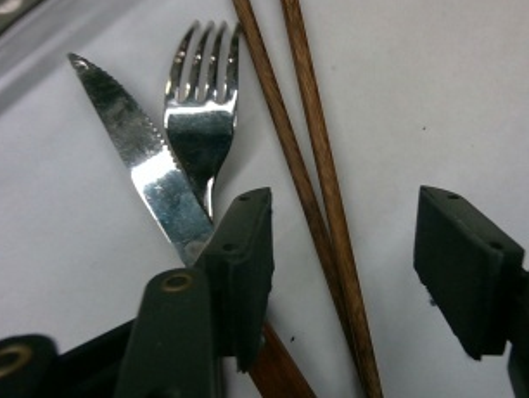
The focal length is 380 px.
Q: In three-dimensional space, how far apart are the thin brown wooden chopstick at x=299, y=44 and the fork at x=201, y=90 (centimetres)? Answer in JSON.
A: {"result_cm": 4.2}
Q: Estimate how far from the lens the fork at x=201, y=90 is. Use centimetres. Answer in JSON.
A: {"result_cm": 12.9}
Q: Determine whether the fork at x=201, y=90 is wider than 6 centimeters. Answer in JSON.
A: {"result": false}
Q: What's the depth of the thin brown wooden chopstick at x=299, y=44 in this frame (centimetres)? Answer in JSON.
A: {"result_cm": 14.4}
